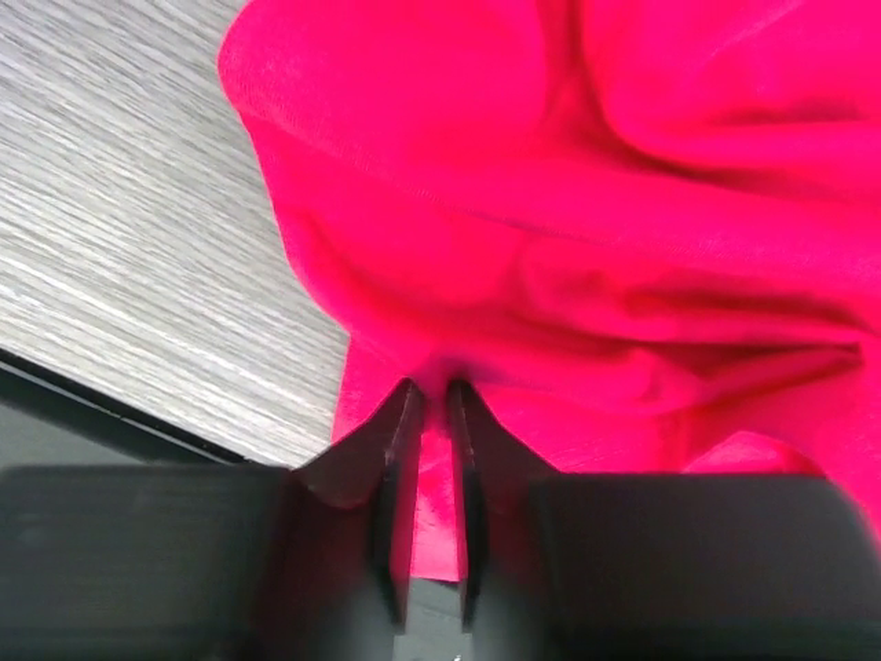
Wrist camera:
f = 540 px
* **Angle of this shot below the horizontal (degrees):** 62°
